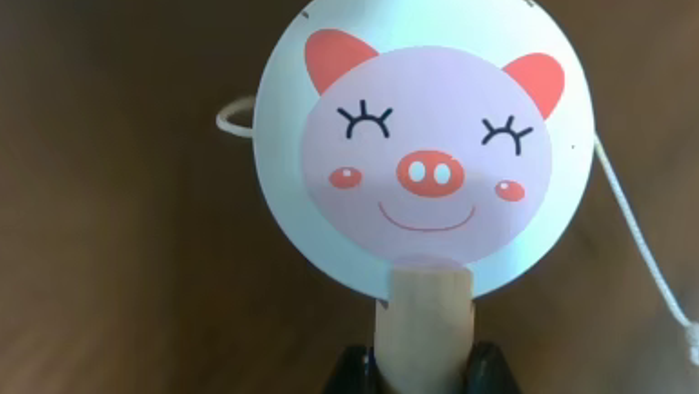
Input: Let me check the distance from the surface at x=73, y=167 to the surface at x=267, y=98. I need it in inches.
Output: About 2.2 in, straight-line.
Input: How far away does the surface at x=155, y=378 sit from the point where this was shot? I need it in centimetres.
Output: It's about 12.5 cm away.
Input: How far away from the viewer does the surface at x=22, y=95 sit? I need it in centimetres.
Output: About 13.4 cm from the camera.
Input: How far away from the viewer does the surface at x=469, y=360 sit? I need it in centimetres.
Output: It's roughly 8.7 cm from the lens.
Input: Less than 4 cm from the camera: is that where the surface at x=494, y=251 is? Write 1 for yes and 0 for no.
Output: 0
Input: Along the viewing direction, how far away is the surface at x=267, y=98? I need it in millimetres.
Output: 97 mm or so.
